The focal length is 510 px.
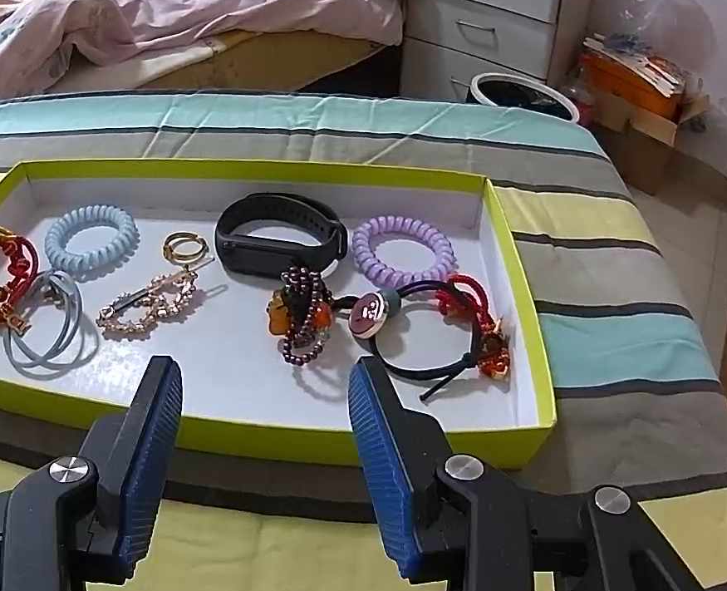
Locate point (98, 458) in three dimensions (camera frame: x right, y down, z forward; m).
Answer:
(-0.045, 0.030, 0.078)

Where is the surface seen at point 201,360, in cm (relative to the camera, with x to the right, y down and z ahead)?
(-6.9, 2.9, 21.1)

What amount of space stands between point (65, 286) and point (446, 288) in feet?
0.590

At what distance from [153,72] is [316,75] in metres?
0.421

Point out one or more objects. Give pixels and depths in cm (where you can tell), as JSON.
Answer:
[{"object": "shallow lime-green tray", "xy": [233, 439], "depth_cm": 16.9}, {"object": "bin", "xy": [523, 98]}, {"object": "blue coil hair tie", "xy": [91, 239]}, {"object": "dark bead bracelet", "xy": [303, 322]}, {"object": "black wristband", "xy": [278, 235]}, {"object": "sparkly hair clip", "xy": [149, 306], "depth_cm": 22.6}]

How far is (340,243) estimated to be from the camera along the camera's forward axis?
0.251 metres

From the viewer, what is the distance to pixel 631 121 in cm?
115.8

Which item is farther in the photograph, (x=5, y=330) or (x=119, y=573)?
(x=5, y=330)

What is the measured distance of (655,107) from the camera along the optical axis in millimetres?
1113

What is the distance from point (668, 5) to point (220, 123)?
1.382 m

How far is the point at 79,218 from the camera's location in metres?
0.260

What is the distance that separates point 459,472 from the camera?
0.273 feet

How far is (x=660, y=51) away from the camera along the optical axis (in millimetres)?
1173

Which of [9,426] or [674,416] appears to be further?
[674,416]

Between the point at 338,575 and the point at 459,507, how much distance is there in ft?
0.335

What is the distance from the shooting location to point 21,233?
254 millimetres

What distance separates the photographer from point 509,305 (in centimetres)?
22.7
